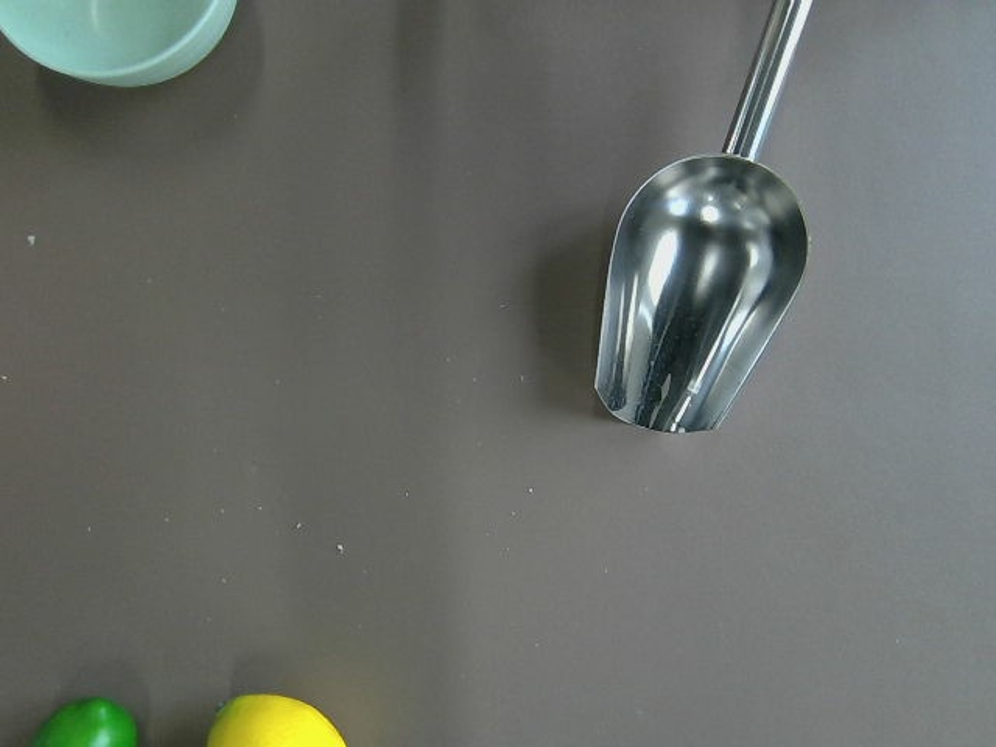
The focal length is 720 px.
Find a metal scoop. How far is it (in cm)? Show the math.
Pixel: (710, 245)
Opposite edges: (636, 196), (805, 229)
Size in the image = sqrt((805 - 636)^2 + (229 - 196)^2) = 172 px
True size ≈ 8.6 cm
Distance from the camera = focal length * true size / size in the image = 720 * 8.6 / 172 = 36.0 cm
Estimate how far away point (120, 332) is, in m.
0.417
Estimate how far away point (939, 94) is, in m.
0.401
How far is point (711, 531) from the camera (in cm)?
40.2
